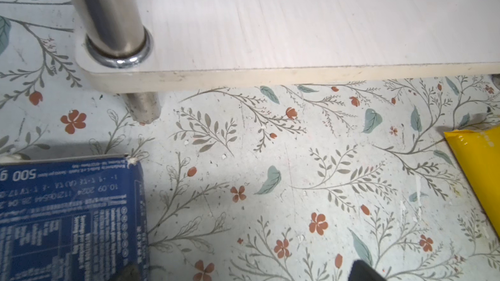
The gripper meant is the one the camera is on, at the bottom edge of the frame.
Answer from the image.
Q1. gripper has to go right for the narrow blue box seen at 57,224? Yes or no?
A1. No.

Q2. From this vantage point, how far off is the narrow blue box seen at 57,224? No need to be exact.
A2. Maybe 4 inches.

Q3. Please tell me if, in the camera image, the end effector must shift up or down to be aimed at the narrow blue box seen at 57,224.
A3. Nudge it up.

